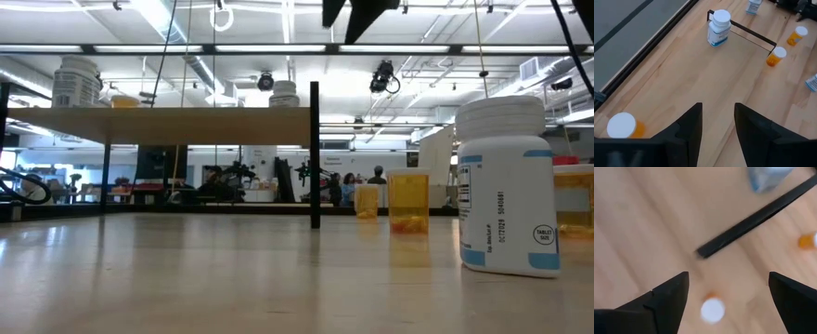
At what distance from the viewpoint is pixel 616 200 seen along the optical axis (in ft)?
1.22

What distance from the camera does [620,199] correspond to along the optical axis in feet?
1.22

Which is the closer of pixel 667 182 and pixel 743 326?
pixel 743 326

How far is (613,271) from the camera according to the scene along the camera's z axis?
1.184 feet

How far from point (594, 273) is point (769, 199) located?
45.0 centimetres

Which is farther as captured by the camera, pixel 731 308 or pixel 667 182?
pixel 667 182

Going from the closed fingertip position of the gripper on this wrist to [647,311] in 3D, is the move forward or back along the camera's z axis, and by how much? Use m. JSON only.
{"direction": "back", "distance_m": 0.051}

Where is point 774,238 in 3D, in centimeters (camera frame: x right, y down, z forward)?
(17.1, -2.9, 35.9)

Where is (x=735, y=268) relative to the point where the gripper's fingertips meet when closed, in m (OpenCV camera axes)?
(0.052, 0.024, 0.248)

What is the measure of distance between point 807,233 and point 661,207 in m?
0.36

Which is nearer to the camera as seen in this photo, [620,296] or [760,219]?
[760,219]

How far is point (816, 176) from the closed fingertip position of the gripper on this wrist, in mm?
184

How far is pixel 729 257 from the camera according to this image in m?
0.36

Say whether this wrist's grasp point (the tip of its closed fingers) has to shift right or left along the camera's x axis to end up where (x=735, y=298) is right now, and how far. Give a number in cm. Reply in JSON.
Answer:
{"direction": "right", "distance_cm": 5.2}

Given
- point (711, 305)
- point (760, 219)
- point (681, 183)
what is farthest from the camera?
point (681, 183)

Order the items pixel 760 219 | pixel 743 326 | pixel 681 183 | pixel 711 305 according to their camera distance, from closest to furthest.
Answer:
pixel 760 219 → pixel 711 305 → pixel 743 326 → pixel 681 183

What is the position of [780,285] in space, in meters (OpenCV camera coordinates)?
(0.045, 0.021, 0.087)

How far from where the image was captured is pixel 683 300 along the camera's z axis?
0.09 metres

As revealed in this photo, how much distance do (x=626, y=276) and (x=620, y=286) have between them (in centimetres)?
2.5

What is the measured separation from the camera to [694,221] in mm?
365

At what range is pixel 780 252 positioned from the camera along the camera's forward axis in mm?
356

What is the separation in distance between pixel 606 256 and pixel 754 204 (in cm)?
37.0

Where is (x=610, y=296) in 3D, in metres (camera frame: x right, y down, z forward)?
(-0.215, 0.104, 0.357)

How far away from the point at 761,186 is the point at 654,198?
0.26 metres

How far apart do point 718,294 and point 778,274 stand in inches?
10.71

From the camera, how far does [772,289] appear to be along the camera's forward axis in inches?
3.84

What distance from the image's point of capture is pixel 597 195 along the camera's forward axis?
1.226ft
